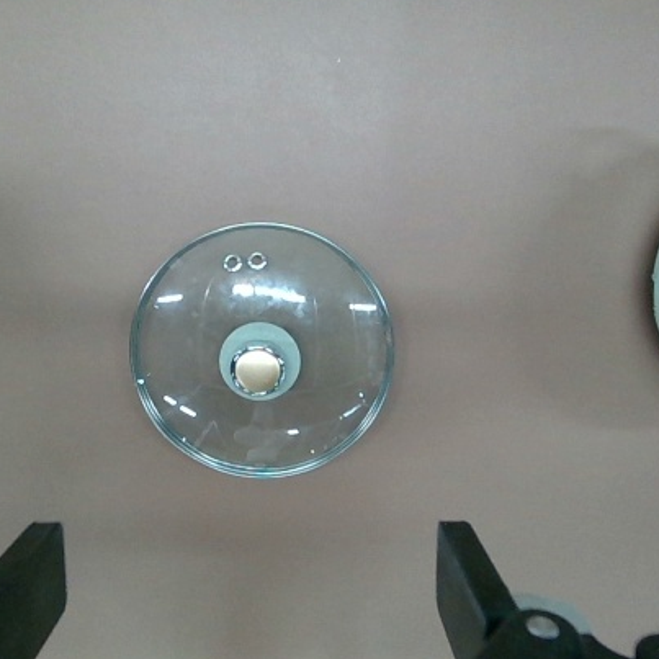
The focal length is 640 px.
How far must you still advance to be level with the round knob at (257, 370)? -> I'd say 37.4 centimetres.
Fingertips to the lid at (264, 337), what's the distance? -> Something like 39.4 centimetres.
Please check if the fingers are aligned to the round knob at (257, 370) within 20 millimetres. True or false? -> false
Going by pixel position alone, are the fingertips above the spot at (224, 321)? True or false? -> False.
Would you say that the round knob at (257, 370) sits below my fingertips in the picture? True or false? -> False.
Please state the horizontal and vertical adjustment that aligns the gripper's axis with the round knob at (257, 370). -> Shift 2.0 centimetres to the left and 3.3 centimetres down.
